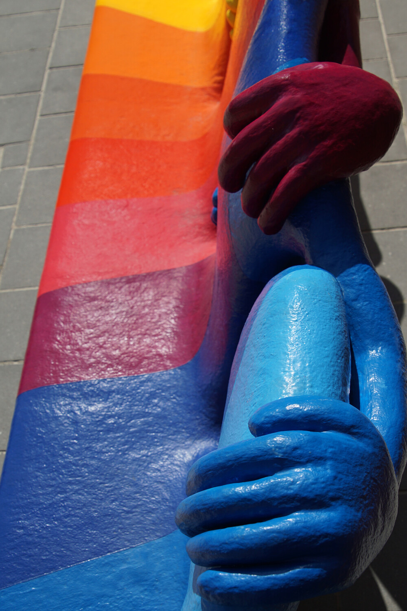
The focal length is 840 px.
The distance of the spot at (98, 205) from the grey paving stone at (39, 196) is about 2.6 ft.
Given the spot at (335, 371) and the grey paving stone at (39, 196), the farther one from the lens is the grey paving stone at (39, 196).
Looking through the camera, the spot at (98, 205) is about 6.1 ft away.
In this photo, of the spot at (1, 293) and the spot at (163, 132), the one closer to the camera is the spot at (163, 132).
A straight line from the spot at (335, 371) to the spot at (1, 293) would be 4.8 ft long.
